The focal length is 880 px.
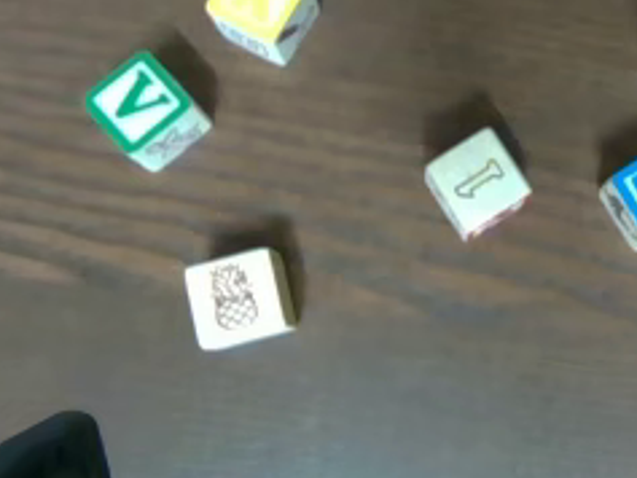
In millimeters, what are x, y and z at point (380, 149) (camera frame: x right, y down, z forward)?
(26, -37, 361)

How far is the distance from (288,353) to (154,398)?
0.05 meters

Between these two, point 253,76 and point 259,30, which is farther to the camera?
point 253,76

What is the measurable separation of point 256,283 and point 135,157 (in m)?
0.07

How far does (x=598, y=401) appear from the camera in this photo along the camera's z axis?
33.7 cm

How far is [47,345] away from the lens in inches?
14.49

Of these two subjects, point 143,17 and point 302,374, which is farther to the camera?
point 143,17

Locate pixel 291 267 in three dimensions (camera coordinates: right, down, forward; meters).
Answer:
(-0.009, 0.011, 0.360)

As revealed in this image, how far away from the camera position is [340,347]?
1.158ft

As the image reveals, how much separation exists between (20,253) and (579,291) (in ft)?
0.72

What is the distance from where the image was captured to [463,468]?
1.119ft

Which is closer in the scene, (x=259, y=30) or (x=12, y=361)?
(x=259, y=30)

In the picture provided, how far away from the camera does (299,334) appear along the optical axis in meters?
0.36

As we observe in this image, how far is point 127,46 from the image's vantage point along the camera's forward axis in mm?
380

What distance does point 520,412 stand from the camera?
341 millimetres

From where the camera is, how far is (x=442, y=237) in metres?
0.35

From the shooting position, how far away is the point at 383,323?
1.154ft

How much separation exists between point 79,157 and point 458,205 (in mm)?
155

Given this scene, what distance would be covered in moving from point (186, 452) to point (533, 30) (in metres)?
0.22

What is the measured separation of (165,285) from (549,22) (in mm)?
189

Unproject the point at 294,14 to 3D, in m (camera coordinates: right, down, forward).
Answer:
(-0.009, -0.088, 0.347)
